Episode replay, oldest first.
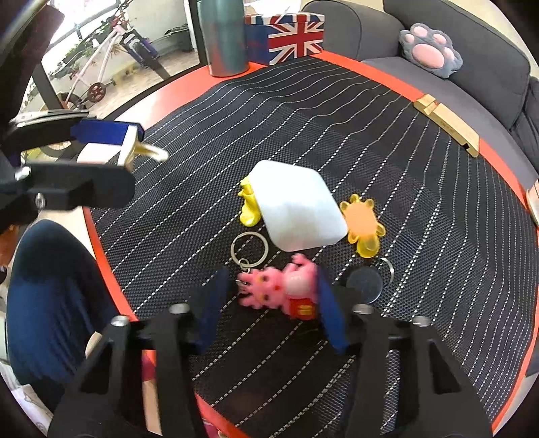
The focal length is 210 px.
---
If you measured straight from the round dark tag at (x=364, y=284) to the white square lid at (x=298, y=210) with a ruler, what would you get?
It's about 0.063 m.

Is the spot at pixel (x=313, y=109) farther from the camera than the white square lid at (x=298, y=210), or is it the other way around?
The spot at pixel (x=313, y=109) is more distant.

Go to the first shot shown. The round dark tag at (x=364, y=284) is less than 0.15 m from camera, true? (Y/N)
Y

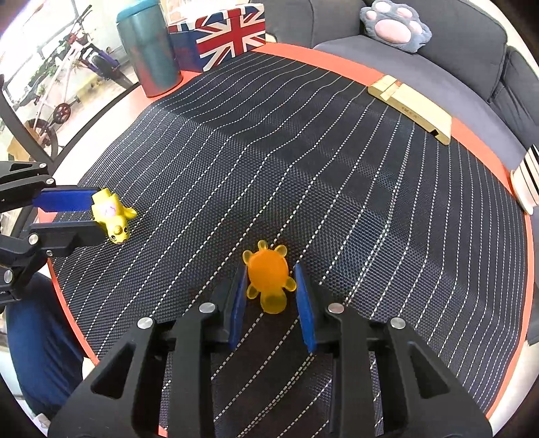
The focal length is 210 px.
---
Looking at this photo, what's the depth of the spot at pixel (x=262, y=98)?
Looks like 0.207 m.

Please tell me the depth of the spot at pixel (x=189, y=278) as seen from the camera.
About 0.128 m from the camera.

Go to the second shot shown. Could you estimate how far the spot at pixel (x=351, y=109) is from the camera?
0.199 m from the camera.

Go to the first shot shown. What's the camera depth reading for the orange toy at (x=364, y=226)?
Roughly 0.126 m.

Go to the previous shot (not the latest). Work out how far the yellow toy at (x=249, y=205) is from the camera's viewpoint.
I'd say 0.135 m.

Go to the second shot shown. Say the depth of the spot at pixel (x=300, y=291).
Depth: 0.096 m.

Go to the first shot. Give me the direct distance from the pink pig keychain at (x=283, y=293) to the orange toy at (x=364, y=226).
0.067 m

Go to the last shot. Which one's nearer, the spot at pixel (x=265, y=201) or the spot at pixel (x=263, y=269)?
The spot at pixel (x=263, y=269) sits closer.

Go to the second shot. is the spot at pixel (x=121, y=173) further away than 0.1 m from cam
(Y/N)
Y

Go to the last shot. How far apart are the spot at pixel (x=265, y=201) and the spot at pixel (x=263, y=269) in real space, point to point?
Roughly 0.051 m.

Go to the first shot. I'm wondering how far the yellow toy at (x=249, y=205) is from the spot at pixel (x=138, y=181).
That's roughly 0.119 m.

